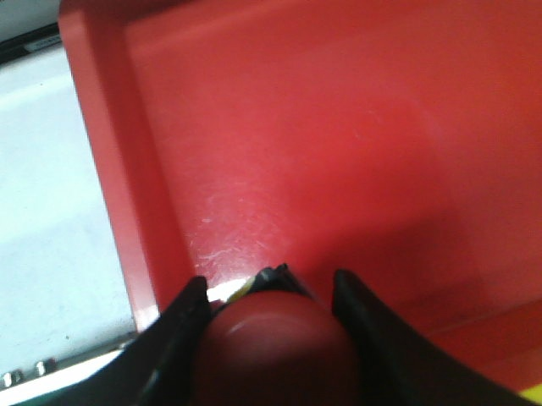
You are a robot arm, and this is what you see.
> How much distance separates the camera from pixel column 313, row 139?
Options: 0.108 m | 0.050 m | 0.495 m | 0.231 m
0.231 m
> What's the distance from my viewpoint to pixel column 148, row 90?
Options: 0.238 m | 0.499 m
0.238 m
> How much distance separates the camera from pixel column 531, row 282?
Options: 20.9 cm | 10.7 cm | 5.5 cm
20.9 cm
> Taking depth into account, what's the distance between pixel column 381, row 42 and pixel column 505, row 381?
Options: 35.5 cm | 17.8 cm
17.8 cm
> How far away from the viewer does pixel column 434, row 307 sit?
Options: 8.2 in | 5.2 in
8.2 in
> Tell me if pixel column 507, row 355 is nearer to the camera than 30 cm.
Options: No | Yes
Yes
